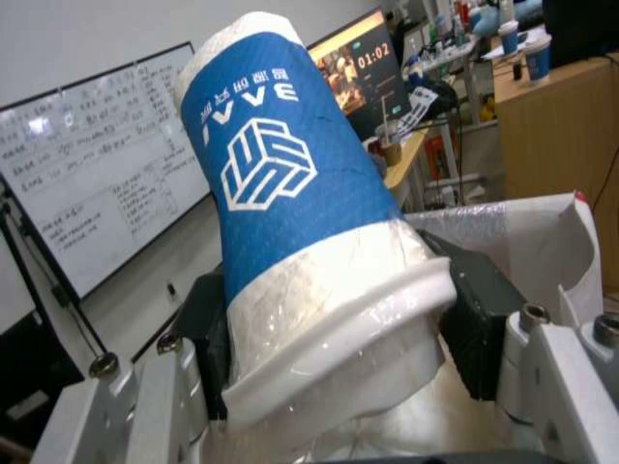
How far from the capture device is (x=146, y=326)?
2.31m

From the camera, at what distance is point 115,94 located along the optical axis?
6.683 feet

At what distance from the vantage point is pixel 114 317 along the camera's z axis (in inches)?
84.53

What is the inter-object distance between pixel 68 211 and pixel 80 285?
337 mm

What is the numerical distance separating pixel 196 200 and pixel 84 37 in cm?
103.6

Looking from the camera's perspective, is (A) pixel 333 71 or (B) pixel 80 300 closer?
(A) pixel 333 71

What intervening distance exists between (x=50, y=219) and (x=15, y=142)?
1.119 feet

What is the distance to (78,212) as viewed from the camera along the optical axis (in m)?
1.86

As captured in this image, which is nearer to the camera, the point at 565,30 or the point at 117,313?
the point at 565,30

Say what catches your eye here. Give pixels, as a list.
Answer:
- cup (290,193)

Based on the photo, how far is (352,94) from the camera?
51.69 inches

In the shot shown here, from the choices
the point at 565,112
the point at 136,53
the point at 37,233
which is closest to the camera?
the point at 565,112

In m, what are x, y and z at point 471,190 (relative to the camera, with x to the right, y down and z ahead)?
(1.326, -0.263, 2.532)

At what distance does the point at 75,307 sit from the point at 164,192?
0.77m

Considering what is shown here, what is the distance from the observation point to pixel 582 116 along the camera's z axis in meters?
1.14

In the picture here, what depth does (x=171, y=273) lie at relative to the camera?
2.46m

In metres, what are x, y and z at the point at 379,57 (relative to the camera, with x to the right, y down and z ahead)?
(0.304, -0.558, 1.320)

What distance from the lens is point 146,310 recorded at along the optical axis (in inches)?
90.76
